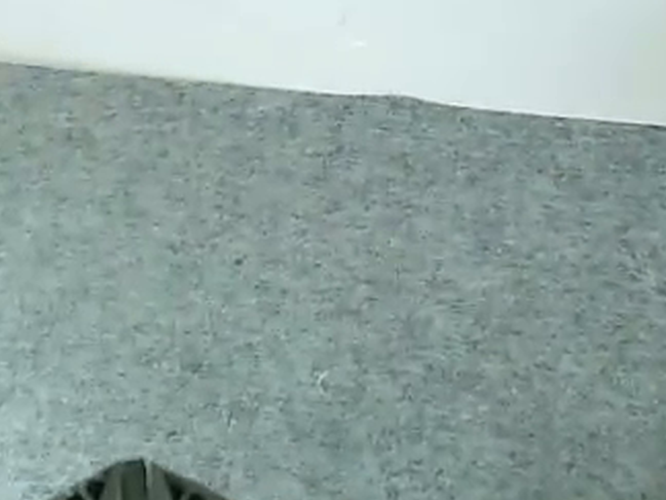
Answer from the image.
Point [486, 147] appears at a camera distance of 20.5 in.
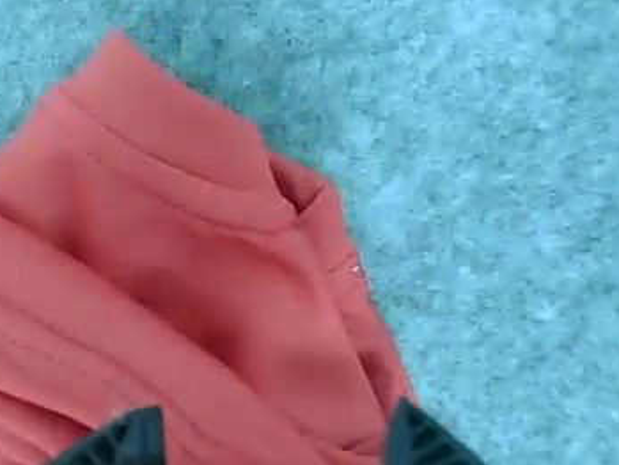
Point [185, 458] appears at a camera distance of 6.5 in.
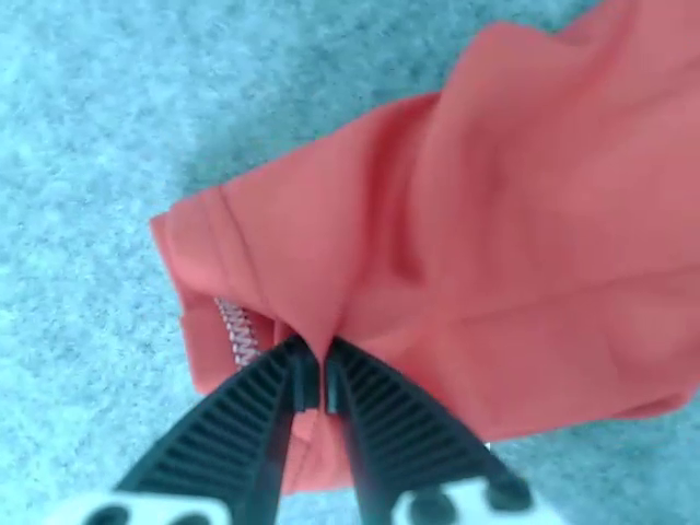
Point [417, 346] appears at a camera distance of 6.4 in.
